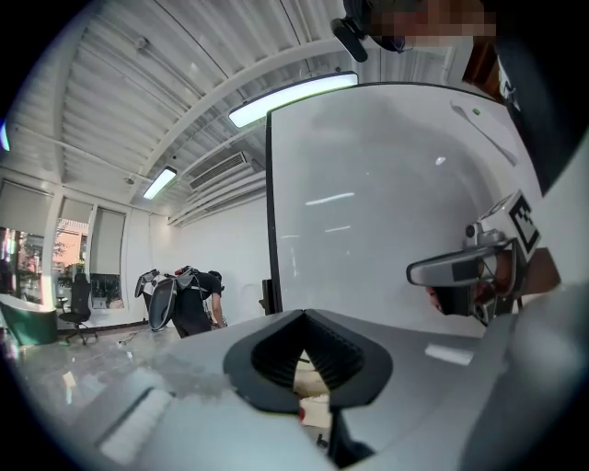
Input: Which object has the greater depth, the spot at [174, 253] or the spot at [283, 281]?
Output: The spot at [174, 253].
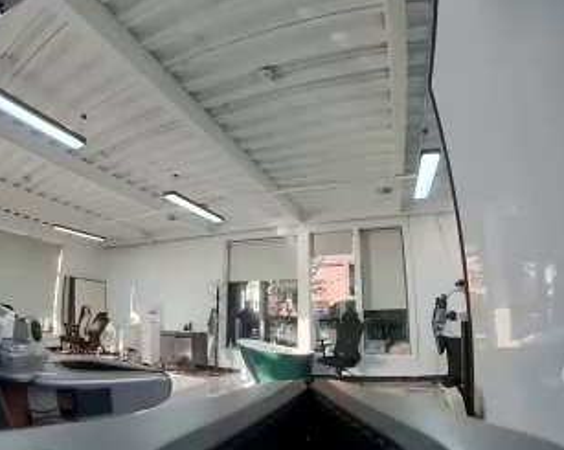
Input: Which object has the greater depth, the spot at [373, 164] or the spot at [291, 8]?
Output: The spot at [373, 164].
